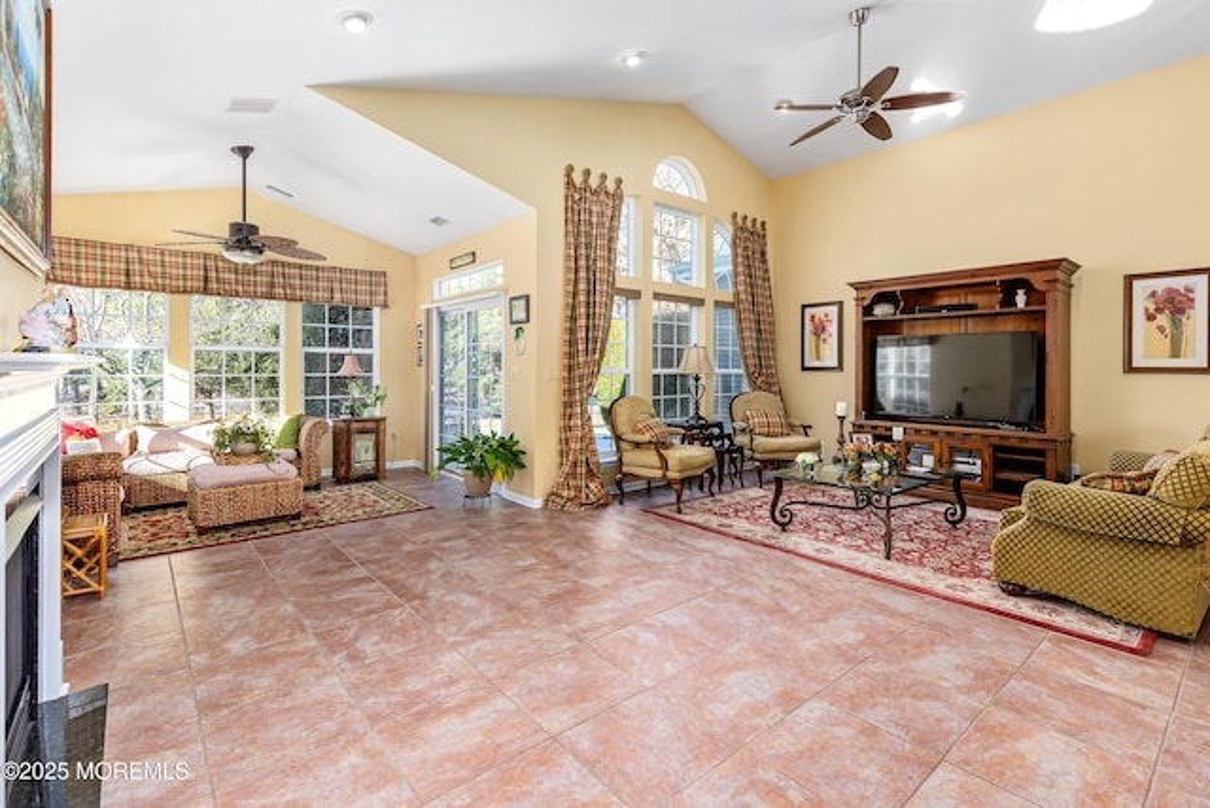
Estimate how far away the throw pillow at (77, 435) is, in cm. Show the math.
Opposite edges: (60, 436), (99, 436)
Physical size ~ 32.5 cm
Size in the image = 99 - 60 = 39 px
Focal length ~ 600 px
Depth = focal length * physical size / size in the image = 600 * 32.5 / 39 = 500.0 cm
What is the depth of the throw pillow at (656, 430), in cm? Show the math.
Opposite edges: (637, 433), (670, 433)
Physical size ~ 30.4 cm
Size in the image = 670 - 637 = 33 px
Depth = focal length * physical size / size in the image = 600 * 30.4 / 33 = 552.7 cm
